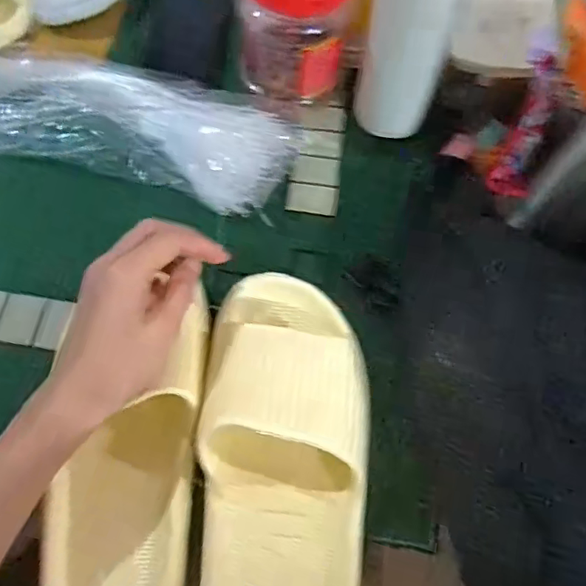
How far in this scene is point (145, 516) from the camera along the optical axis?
0.365 meters

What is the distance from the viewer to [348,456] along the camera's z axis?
36.8 cm

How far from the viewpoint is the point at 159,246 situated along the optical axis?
1.104 ft

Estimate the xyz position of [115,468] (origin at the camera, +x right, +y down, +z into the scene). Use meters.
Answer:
(-0.114, 0.110, 0.370)

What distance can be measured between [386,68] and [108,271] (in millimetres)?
278

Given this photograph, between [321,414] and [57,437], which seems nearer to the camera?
[57,437]

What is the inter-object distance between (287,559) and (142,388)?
133 millimetres

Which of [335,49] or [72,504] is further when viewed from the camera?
[335,49]

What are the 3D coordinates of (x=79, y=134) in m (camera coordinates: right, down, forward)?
(-0.197, -0.147, 0.505)

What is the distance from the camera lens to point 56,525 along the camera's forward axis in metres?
0.350

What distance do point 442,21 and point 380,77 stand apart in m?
0.066

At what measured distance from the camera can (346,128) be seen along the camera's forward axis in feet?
1.756

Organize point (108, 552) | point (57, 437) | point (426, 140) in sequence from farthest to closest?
1. point (426, 140)
2. point (108, 552)
3. point (57, 437)

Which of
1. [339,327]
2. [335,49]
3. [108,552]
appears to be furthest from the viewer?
[335,49]

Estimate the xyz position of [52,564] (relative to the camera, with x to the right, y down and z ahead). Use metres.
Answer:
(-0.142, 0.158, 0.343)

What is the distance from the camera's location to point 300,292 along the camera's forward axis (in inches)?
16.75

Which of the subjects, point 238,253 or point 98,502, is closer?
point 98,502

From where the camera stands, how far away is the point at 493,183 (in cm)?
50.6

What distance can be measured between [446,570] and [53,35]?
1.835 ft

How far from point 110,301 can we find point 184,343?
7.1cm

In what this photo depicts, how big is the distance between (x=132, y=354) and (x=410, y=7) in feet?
1.018

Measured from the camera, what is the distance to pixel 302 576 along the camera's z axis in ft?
1.172

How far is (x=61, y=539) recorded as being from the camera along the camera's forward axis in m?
0.349
